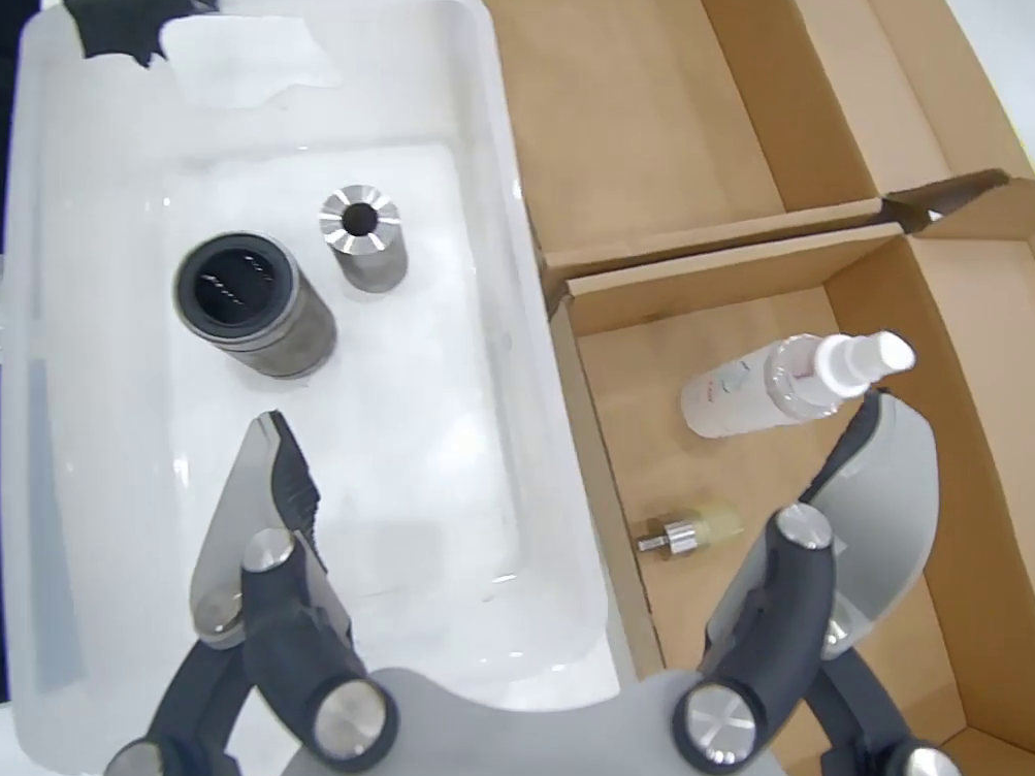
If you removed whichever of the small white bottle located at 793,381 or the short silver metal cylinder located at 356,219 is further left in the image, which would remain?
the small white bottle
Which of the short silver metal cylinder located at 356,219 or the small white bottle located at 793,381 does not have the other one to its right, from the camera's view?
the small white bottle
